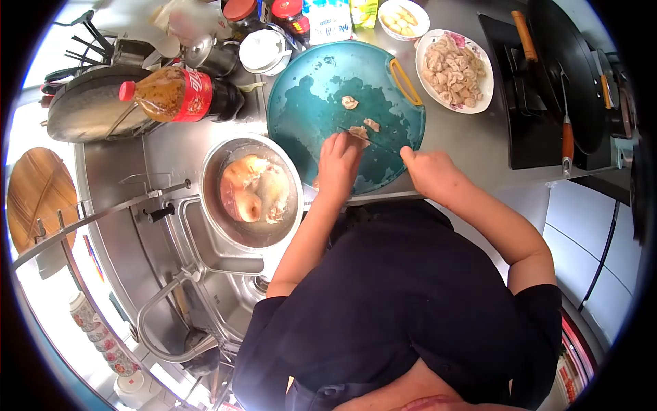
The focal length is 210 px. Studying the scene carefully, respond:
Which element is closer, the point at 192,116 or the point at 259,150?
the point at 192,116

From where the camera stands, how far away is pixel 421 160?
12.44 inches

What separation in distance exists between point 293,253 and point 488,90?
551mm

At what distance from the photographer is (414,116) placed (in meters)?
0.41

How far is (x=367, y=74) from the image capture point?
402mm

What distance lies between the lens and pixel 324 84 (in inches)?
16.67

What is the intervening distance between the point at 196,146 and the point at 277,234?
1.190 ft

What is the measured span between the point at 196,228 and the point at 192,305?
38.5 cm

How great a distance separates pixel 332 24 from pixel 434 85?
0.833 ft

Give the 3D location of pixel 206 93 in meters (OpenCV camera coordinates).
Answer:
(-0.227, -0.186, 0.315)

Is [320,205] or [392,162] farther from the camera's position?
[392,162]

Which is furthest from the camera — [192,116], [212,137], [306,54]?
[212,137]

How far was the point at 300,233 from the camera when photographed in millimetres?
400

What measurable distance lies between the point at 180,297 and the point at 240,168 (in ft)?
2.03

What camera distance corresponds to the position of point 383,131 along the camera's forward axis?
16.96 inches

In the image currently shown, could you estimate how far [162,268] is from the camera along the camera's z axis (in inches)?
23.42

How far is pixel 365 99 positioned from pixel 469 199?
0.951ft

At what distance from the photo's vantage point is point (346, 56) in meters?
0.40

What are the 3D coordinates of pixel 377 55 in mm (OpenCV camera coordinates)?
(114, -306, 387)

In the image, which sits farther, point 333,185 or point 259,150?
point 259,150

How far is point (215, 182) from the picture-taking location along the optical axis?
19.83 inches

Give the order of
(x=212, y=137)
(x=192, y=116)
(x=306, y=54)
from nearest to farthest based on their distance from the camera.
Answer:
(x=192, y=116), (x=306, y=54), (x=212, y=137)

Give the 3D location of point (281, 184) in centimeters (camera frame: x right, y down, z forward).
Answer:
(-10.8, -1.9, 49.0)
